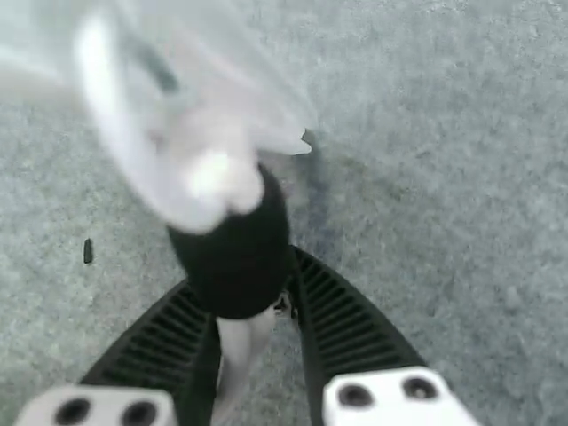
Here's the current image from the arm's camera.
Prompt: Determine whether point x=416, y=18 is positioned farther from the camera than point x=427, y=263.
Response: Yes

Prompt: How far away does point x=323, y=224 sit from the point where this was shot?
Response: About 200 millimeters

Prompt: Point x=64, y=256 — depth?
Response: About 200 millimeters

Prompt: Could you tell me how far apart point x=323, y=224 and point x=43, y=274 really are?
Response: About 139 millimeters

